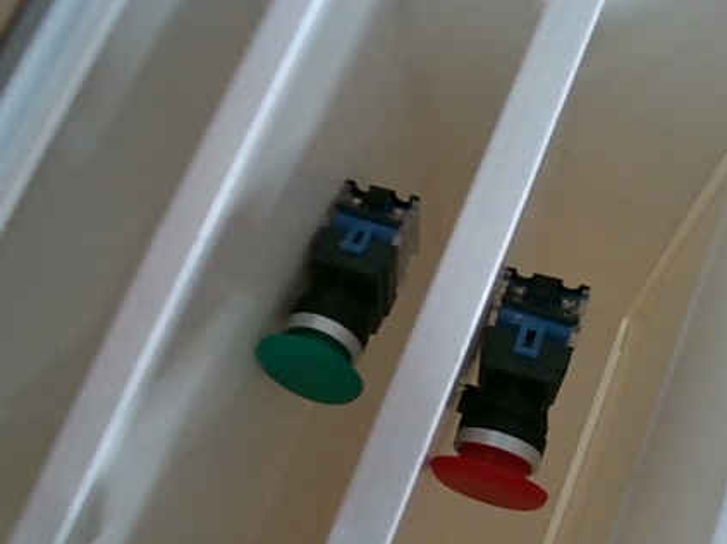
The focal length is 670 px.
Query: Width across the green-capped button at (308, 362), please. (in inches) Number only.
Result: 1.5
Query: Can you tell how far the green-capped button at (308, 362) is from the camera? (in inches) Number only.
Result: 8.6
